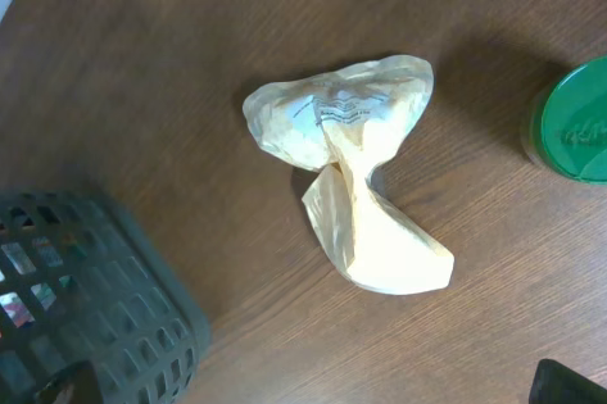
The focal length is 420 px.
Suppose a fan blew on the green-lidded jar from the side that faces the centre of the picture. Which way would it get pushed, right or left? right
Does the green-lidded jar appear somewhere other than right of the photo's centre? no
